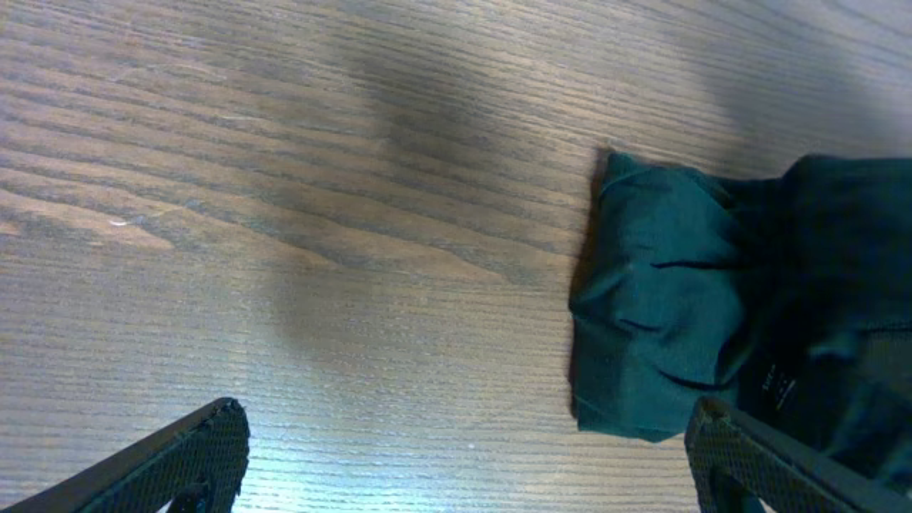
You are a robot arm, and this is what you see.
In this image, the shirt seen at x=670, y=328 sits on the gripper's right.
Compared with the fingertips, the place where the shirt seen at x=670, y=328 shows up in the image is higher.
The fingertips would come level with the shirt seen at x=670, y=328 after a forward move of 12.7 cm.
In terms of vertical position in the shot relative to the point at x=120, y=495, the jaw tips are further up.
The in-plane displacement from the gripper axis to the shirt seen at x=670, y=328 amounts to 10.9 cm right and 6.5 cm down.
